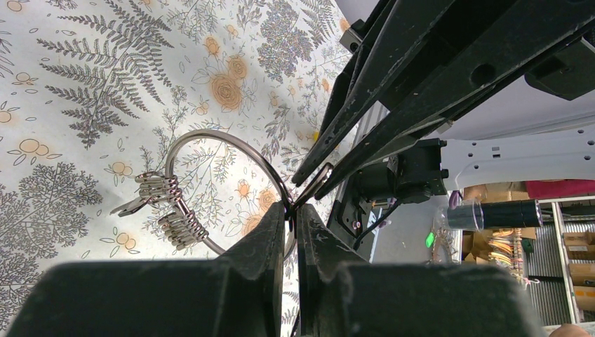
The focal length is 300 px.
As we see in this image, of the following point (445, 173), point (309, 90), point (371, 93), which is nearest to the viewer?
point (371, 93)

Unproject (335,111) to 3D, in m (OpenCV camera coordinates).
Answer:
(0.019, -0.031, 0.159)

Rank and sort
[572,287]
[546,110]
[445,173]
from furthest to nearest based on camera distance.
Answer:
[572,287] → [546,110] → [445,173]

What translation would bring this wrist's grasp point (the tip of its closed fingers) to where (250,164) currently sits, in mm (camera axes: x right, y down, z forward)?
(-57, -27, 218)

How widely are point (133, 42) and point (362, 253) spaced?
43.0cm

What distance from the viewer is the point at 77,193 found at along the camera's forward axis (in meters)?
0.235

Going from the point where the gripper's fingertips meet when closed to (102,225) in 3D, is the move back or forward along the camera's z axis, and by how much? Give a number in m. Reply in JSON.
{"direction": "forward", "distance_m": 0.094}

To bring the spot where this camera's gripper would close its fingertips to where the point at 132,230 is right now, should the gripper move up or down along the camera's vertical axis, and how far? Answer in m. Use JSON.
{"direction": "down", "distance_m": 0.032}

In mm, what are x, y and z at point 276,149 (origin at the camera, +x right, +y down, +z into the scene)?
(-31, -29, 405)

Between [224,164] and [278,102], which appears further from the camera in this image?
[278,102]

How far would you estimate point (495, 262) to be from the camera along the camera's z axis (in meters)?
2.725

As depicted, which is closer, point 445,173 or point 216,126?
point 216,126

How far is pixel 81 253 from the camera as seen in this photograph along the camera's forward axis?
0.755 ft

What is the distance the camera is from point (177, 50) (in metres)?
0.321

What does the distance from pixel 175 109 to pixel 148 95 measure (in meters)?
0.028

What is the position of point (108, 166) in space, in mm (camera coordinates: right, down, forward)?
(-162, -5, 254)

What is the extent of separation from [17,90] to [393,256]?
0.584 meters

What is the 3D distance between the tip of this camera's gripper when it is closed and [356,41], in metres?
0.101

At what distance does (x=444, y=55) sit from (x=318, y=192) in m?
0.082

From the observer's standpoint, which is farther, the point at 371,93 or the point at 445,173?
the point at 445,173

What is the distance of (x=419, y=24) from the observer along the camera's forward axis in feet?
0.366

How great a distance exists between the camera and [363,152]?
0.422 ft

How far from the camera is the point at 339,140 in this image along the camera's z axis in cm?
12.8

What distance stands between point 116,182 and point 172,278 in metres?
0.267

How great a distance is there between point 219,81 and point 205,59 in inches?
1.09

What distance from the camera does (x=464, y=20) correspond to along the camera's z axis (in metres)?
0.120

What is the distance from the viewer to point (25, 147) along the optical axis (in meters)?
0.217
